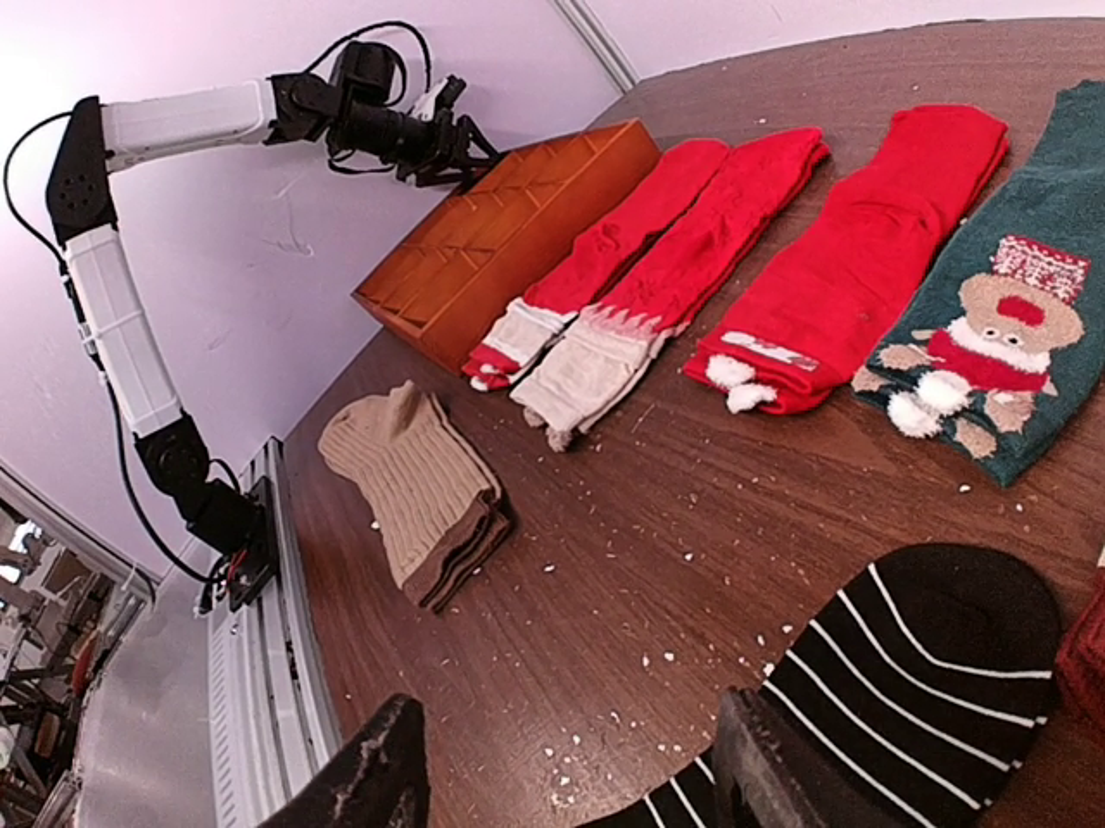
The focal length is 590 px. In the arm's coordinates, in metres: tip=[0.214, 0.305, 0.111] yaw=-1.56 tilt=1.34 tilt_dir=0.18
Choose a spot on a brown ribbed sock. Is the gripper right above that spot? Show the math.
Brown ribbed sock: pixel (432, 492)
Spot straight below the gripper: (767, 795)
Gap right in the image ≈ -0.168 m
Gap up in the image ≈ 0.210 m
Image right, in the arm's axes = (cos(yaw), sin(yaw)) = (cos(-1.56), sin(-1.56)) = (0.011, -1.000)
Image up, in the arm's axes = (-sin(yaw), cos(yaw)) = (1.000, 0.011)
Move = gap right * image right + gap up * image up = -0.168 * (0.011, -1.000) + 0.210 * (1.000, 0.011) = (0.208, 0.170) m
Target = tip + move = (0.214, 0.305) + (0.208, 0.170) = (0.422, 0.475) m
Distance to move = sqrt(0.208^2 + 0.170^2) = 0.269 m
Lined up (within 0.02 m)? 0.269 >= 0.02, so no
